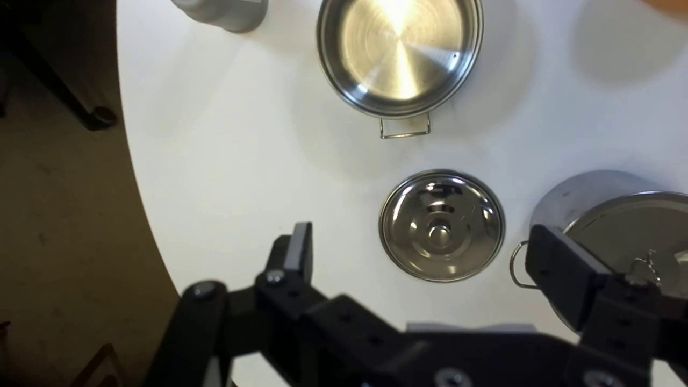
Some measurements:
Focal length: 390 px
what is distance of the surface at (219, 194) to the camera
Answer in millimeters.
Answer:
344 millimeters
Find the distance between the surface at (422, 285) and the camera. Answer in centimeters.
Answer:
33.0 centimeters
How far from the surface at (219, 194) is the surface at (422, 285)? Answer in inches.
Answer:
7.5 inches
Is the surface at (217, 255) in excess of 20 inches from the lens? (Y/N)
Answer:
N
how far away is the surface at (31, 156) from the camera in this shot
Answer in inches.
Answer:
51.1 inches
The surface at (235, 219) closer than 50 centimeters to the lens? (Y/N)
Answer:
Y
